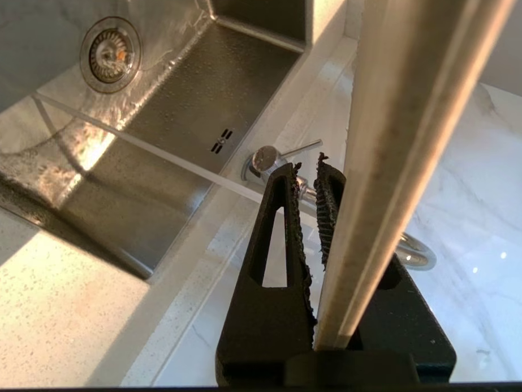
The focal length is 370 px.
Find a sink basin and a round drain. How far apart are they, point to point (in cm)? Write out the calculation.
Sink basin: pixel (116, 200), depth: about 54.2 cm
Round drain: pixel (111, 44), depth: about 50.2 cm
Offset across the image: about 21.6 cm
Depth offset = 54.2 - 50.2 = 4.0 cm
Distance = sqrt(offset across the image^2 + depth offset^2) = sqrt(21.6^2 + 4.0^2) = 22.0 cm
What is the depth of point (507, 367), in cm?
48.1
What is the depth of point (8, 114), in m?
0.420
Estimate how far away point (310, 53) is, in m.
0.633
